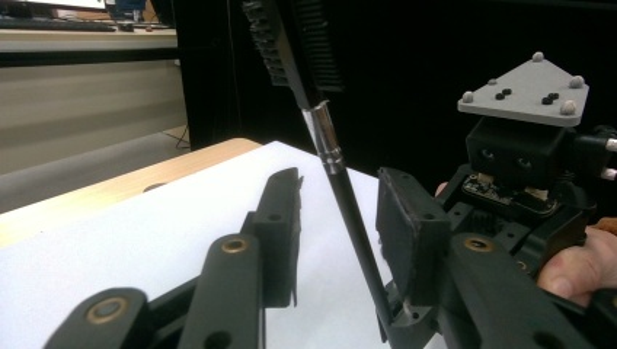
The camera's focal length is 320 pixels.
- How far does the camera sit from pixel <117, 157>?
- 1.738 meters.
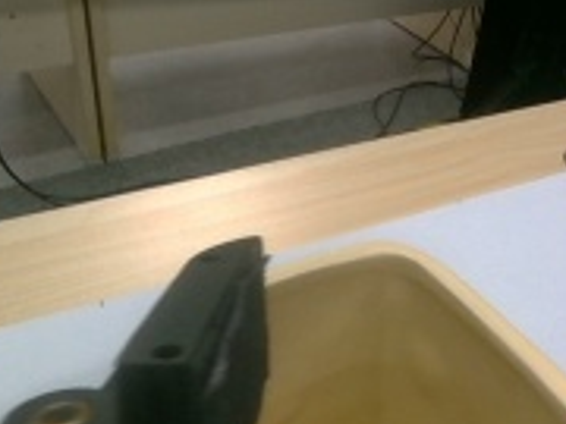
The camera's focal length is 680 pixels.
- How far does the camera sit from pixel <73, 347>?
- 0.282 meters.
